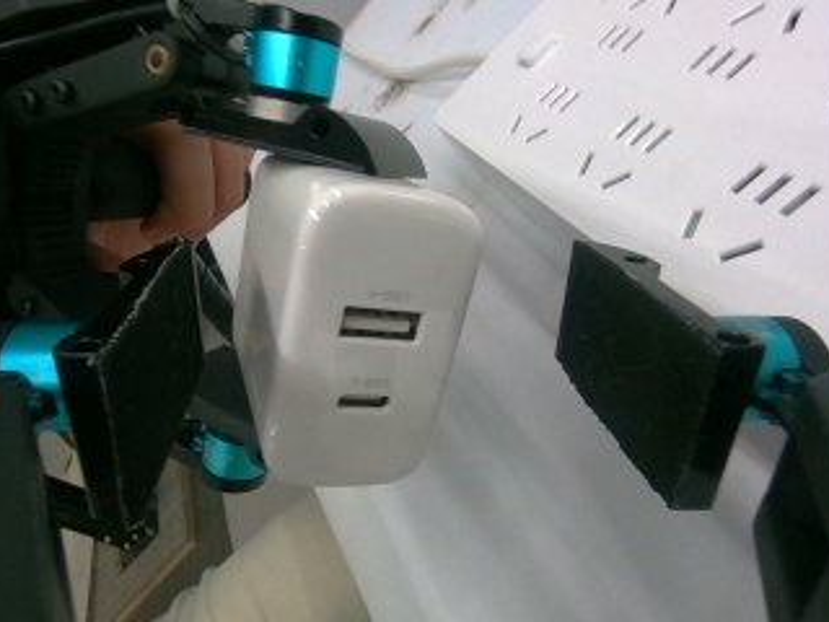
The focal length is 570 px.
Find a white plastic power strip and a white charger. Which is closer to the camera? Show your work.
White plastic power strip: at (677, 115), depth ~ 14.7 cm
White charger: at (361, 252), depth ~ 7.7 cm
Comparison: 7.7 < 14.7
Answer: white charger
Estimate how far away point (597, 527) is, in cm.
13.7
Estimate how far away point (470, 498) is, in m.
0.167
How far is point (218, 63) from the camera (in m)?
0.105
